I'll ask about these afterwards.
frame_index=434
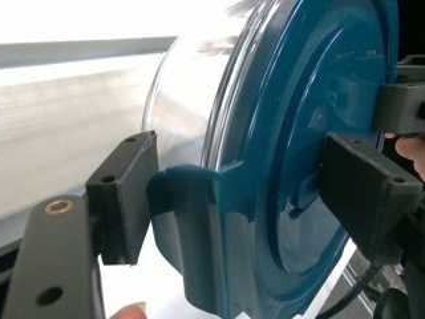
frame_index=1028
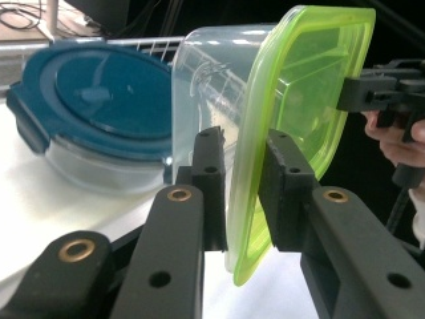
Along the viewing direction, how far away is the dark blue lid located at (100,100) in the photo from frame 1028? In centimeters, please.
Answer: 21.7 centimetres.
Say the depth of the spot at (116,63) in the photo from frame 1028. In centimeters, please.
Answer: 25.9 centimetres.
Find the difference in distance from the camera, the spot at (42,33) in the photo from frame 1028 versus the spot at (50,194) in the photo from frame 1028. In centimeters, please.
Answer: 149.4 centimetres.
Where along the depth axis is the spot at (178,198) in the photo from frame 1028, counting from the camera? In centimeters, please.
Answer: 7.2 centimetres.
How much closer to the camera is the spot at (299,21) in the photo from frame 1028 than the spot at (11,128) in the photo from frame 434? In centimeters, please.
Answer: 18.9 centimetres.
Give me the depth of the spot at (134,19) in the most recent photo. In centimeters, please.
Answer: 168.9 centimetres.
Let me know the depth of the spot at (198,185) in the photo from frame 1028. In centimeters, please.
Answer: 8.0 centimetres.
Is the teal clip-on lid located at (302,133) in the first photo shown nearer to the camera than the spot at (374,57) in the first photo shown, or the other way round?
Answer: The teal clip-on lid located at (302,133) in the first photo shown.
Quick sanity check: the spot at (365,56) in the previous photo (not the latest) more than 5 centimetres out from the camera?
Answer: Yes.
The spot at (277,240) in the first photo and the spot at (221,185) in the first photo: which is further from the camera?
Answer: The spot at (277,240) in the first photo.
